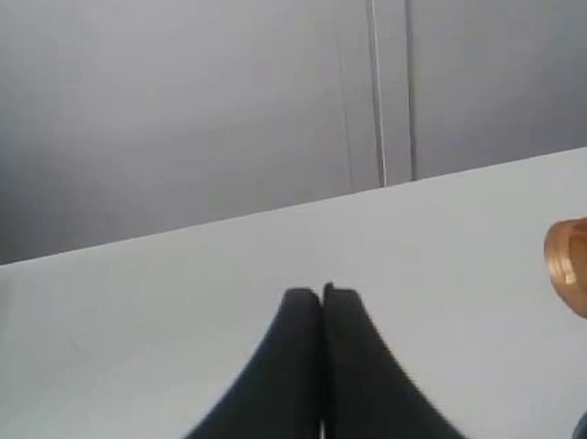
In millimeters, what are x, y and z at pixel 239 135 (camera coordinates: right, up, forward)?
(-95, 147, 1151)

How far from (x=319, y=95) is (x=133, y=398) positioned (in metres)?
0.69

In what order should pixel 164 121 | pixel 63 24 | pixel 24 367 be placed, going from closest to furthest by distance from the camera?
pixel 24 367 < pixel 63 24 < pixel 164 121

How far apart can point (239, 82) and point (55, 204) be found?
39.3 cm

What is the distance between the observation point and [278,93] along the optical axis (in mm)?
1115

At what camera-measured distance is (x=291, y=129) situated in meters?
1.16

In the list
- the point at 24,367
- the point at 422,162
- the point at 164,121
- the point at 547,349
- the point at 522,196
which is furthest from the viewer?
the point at 422,162

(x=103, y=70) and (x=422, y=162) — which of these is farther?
(x=422, y=162)

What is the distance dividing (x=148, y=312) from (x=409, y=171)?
726 millimetres

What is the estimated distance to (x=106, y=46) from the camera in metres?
1.03

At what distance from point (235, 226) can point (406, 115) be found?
0.55 metres

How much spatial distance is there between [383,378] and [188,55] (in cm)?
102.4

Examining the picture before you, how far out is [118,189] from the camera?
46.44 inches

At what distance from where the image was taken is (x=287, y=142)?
1.18 m

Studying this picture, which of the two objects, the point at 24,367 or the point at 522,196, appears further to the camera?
the point at 522,196

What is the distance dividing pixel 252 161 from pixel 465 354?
704mm

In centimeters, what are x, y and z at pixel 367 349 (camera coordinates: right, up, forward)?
(1.0, -1.8, 9.5)

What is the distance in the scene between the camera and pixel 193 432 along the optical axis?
76 millimetres

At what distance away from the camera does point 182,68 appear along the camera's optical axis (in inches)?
41.89

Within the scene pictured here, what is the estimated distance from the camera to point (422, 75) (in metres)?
1.14

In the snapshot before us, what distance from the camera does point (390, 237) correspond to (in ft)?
2.26

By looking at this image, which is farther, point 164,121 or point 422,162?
point 422,162

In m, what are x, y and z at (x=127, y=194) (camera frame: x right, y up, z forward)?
(-0.295, 0.045, 1.188)
